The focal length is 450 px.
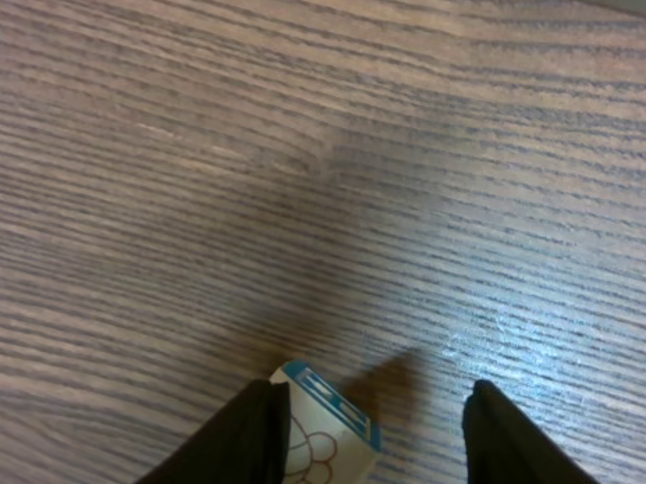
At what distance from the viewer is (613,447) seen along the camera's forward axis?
0.390 feet

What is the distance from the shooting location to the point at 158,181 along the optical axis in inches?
5.88

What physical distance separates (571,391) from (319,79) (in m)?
0.12

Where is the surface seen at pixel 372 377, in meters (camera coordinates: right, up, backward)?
(0.014, -0.039, -0.130)

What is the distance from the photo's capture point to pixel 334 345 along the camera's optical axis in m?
0.13

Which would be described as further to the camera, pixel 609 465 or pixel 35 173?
pixel 35 173

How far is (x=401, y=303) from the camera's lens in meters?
0.13

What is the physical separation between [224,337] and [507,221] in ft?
0.30

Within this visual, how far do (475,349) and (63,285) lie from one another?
127 mm

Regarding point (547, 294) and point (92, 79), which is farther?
point (92, 79)

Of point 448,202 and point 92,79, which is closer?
point 448,202

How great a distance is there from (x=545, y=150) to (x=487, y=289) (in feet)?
0.16

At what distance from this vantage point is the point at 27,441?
13.8cm

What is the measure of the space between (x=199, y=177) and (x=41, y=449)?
0.09 metres

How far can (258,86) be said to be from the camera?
152 millimetres

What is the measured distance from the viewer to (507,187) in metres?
0.14

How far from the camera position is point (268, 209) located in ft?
0.47

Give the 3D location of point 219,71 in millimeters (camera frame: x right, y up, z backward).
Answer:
(-34, 57, -155)

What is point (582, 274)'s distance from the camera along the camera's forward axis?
0.13 m

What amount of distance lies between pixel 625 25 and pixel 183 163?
0.15 metres

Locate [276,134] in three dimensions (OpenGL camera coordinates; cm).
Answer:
(-1.5, 3.5, -14.8)
